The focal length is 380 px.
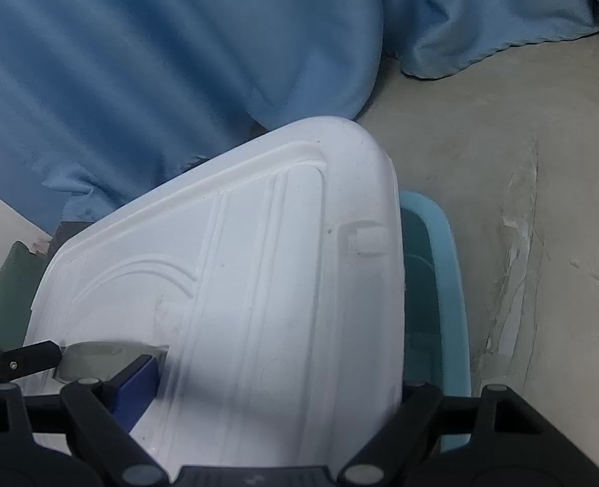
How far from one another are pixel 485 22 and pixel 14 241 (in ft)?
5.131

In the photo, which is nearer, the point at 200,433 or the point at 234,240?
the point at 200,433

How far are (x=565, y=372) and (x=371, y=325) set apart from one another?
10.75 inches

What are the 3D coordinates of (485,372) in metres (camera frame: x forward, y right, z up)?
(0.297, 0.170, -0.110)

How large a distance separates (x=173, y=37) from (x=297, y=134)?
60.6 cm

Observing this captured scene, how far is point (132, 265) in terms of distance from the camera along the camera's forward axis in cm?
19.8

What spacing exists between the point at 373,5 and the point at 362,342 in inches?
20.39

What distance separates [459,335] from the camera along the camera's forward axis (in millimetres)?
167

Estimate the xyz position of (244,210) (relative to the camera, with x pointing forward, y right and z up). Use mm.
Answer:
(170, -25, 15)

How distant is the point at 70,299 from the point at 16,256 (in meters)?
1.324

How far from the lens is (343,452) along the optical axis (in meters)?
0.091

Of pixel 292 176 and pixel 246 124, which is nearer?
pixel 292 176

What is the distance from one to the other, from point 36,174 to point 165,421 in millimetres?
944

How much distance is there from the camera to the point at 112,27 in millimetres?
540

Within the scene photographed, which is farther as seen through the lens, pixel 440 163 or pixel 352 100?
pixel 352 100

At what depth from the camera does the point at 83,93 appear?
2.203ft

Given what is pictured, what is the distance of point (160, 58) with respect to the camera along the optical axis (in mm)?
613

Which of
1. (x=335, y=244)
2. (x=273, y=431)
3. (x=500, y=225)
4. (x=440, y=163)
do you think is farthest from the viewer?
(x=440, y=163)

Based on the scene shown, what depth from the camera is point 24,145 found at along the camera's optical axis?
723 mm

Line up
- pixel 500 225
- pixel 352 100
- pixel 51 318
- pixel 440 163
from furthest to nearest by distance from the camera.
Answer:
pixel 352 100 > pixel 440 163 > pixel 500 225 > pixel 51 318

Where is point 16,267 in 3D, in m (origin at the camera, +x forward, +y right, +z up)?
(1.131, -1.049, -0.067)

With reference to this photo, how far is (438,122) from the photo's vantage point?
19.91 inches

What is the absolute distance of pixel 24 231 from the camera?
120.4 cm
